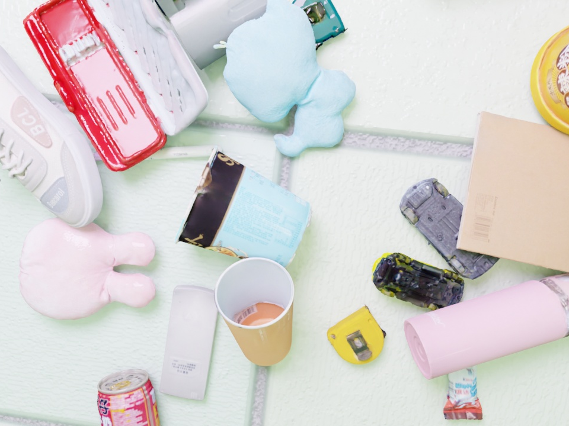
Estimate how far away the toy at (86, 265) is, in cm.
62.2
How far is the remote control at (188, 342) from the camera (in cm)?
64.0
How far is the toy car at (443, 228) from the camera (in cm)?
58.5
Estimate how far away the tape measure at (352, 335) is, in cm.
61.6
